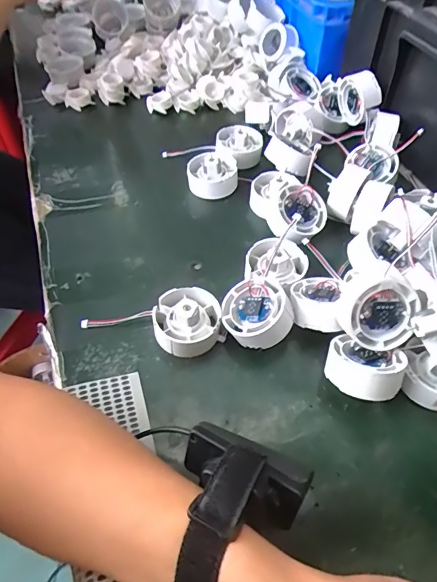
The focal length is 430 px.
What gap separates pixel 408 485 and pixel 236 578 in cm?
14.9

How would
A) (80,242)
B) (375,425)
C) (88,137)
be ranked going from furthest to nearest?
(88,137) > (80,242) > (375,425)

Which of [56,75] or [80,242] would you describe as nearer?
[80,242]

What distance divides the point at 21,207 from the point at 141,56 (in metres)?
0.360

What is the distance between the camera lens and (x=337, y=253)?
46.1cm

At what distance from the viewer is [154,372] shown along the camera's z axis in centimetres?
34.1

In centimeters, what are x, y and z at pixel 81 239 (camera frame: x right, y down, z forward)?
(-13.9, -5.3, 43.7)

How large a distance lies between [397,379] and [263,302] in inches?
4.41

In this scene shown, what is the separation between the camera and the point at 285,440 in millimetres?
305

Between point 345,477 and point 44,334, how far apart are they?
25.8cm

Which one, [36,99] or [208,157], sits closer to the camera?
[208,157]

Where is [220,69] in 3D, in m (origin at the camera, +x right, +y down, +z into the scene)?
(0.003, -0.315, 0.614)

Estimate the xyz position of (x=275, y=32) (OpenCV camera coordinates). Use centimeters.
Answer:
(8.0, -36.1, 60.4)

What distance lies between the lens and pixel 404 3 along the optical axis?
1.459ft

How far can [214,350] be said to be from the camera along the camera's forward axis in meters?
0.358

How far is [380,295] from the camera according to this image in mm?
313

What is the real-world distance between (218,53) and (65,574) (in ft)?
3.327

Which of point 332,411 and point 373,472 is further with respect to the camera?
point 332,411

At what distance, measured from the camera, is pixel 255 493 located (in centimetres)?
21.5

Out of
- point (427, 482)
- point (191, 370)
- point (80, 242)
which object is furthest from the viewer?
point (80, 242)

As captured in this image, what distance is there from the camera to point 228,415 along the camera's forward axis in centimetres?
32.1

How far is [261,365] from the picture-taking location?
0.347 m

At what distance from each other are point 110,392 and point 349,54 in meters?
0.497
